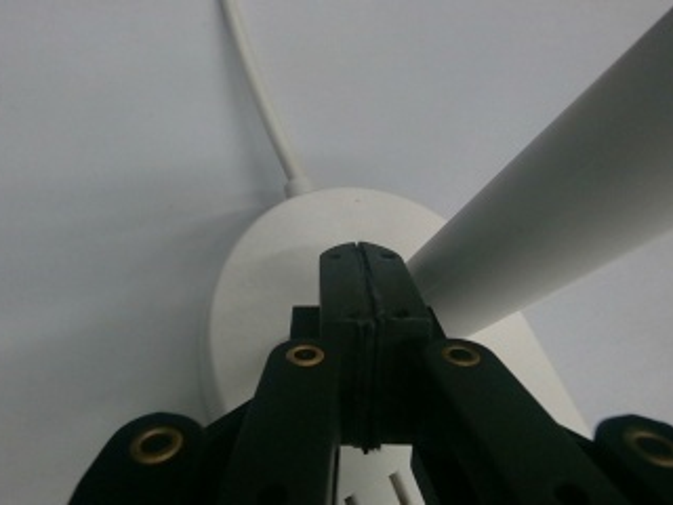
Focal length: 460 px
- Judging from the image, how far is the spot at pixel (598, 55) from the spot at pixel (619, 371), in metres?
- 0.220 metres.
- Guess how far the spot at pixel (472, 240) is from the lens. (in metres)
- 0.071 metres.
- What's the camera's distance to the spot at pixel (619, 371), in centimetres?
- 19.6 centimetres.
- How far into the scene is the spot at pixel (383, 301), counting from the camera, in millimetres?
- 80 millimetres.
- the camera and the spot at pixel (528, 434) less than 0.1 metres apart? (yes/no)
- Yes.
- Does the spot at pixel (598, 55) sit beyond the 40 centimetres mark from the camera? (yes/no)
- No.
